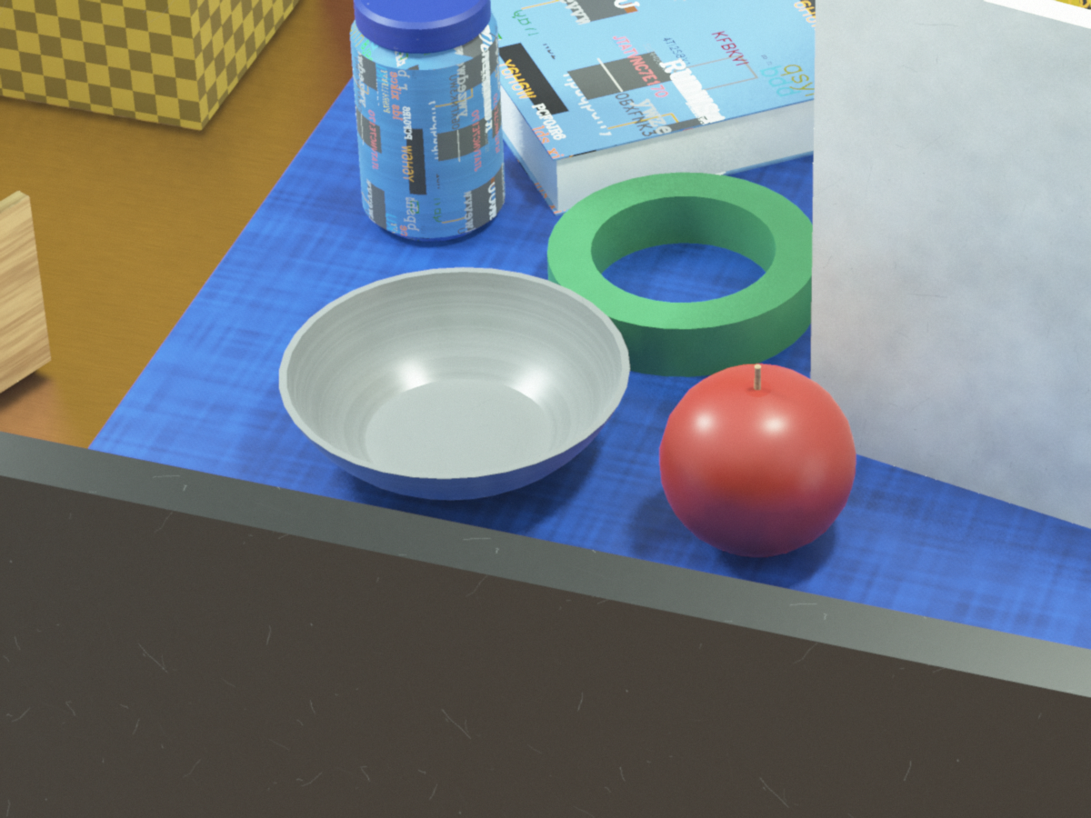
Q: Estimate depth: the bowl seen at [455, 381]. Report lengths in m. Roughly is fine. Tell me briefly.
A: It's 1.6 m away.
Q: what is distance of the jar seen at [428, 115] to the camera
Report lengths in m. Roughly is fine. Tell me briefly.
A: Its depth is about 1.6 m.
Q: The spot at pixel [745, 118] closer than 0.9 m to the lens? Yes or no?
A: no
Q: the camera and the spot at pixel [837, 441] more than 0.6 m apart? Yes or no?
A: yes
